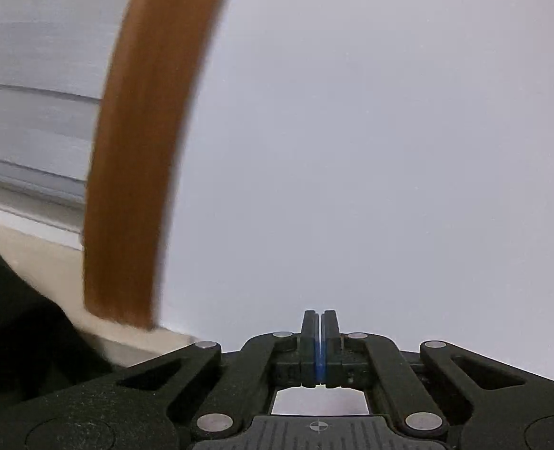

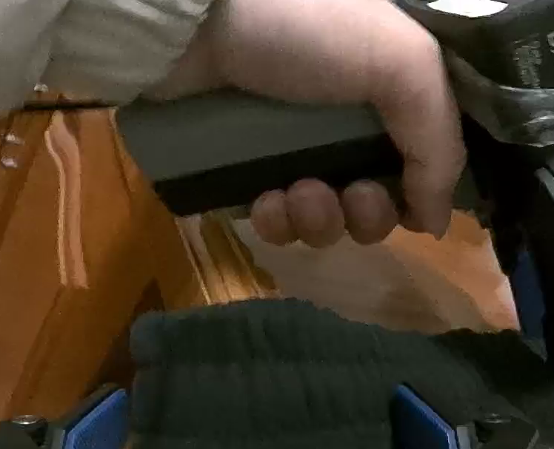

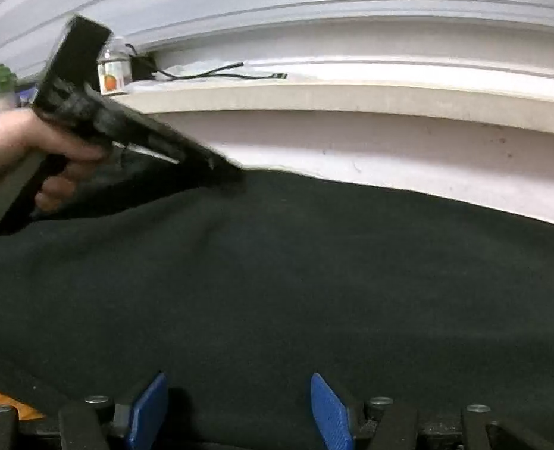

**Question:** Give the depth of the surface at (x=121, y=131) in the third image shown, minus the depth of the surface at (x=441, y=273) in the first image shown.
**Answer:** 5.1 cm

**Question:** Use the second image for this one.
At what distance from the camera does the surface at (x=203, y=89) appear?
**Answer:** 18.1 cm

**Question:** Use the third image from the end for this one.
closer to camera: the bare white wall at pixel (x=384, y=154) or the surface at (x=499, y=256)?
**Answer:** the bare white wall at pixel (x=384, y=154)

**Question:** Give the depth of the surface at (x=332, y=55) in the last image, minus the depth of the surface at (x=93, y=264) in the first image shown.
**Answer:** 26.8 cm

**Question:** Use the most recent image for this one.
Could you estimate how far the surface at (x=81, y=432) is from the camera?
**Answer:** 7.3 cm

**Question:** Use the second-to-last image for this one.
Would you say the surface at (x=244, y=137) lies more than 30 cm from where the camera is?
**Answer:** no

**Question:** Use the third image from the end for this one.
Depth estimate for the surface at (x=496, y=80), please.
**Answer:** 19.9 cm

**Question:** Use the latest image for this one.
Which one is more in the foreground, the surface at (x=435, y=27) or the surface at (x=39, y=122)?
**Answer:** the surface at (x=39, y=122)

